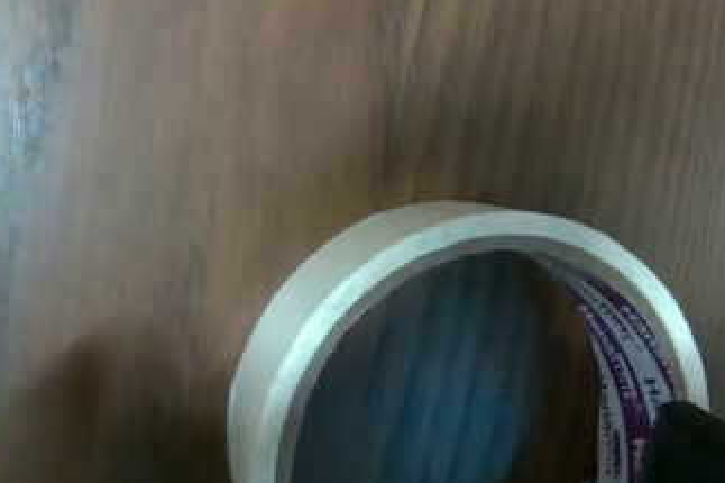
- the tape roll camera distance (cm): 12.5
- L/R of the tape roll w.r.t. gripper: right
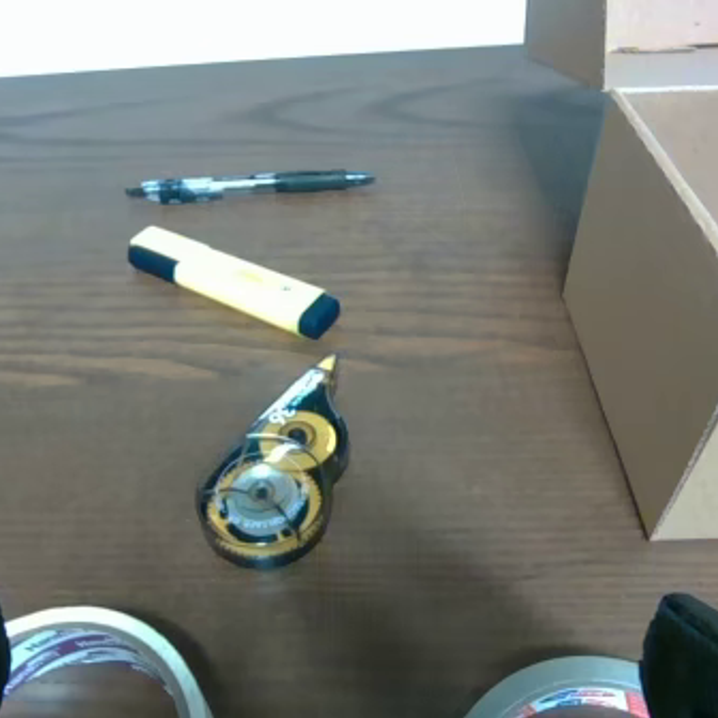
- the yellow highlighter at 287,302 camera distance (cm): 31.6
- L/R of the white tape roll at 65,637 w.r.t. gripper: left
